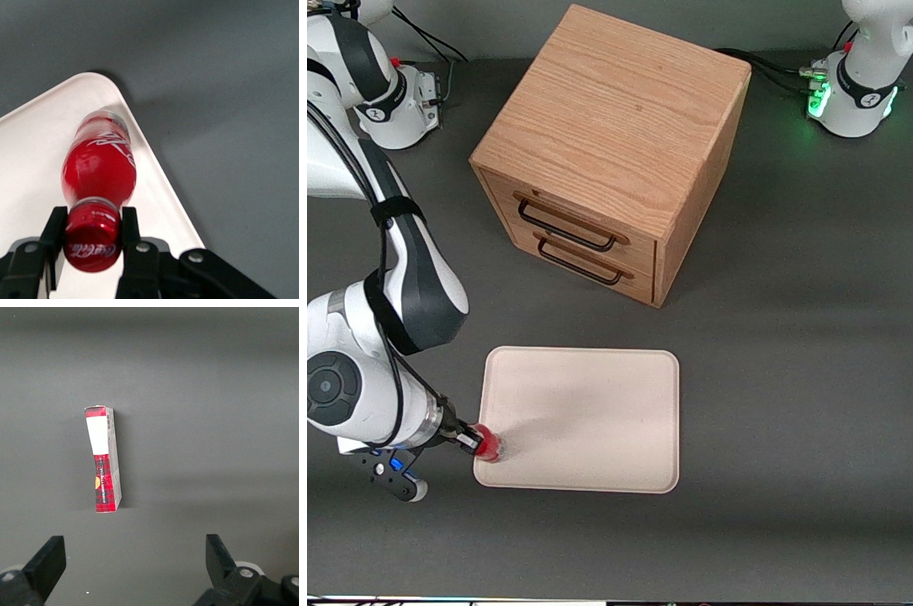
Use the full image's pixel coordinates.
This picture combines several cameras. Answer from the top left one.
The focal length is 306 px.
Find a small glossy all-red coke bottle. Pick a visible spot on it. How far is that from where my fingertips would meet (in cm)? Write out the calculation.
Where the fingertips would meet: at (90, 224), depth ≈ 15.5 cm
Small glossy all-red coke bottle: at (99, 166), depth ≈ 18.2 cm
Forward = object depth - fingertip depth = 18.2 - 15.5 = 2.7 cm
Right of the fingertips ≈ 0.3 cm
Down from the fingertips ≈ -2.5 cm
Straight-line distance = sqrt(forward^2 + right^2 + down^2) = sqrt(2.7^2 + 0.3^2 + (-2.5)^2) = 3.7 cm
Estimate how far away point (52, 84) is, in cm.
31.6
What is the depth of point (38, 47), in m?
0.31
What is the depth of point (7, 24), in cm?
30.7
